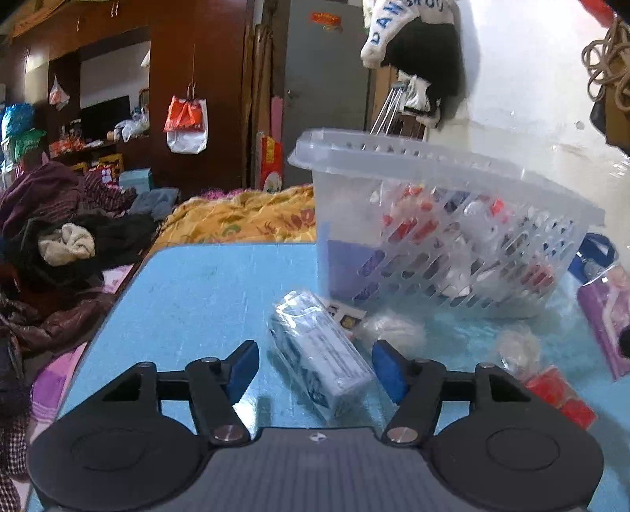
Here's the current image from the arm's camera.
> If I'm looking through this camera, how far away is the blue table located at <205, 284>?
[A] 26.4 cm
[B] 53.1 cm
[A] 26.4 cm
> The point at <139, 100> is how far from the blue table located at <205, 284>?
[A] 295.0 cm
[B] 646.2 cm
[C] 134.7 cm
[A] 295.0 cm
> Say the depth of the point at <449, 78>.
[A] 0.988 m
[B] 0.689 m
[A] 0.988 m
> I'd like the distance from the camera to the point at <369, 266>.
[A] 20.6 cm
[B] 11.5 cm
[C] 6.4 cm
[A] 20.6 cm
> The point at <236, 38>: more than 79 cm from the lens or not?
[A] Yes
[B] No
[A] Yes
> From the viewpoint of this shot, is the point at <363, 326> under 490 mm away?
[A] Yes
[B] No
[A] Yes
